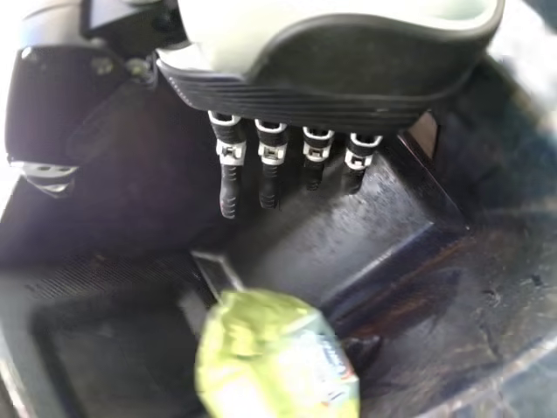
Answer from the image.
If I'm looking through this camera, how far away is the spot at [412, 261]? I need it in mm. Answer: Around 307 mm
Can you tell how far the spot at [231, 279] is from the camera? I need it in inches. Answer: Around 16.2 in
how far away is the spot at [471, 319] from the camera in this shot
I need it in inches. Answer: Around 3.9 in
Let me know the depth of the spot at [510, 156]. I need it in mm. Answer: Around 93 mm
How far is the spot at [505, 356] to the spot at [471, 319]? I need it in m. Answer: Around 0.042 m
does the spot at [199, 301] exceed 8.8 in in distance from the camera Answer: Yes
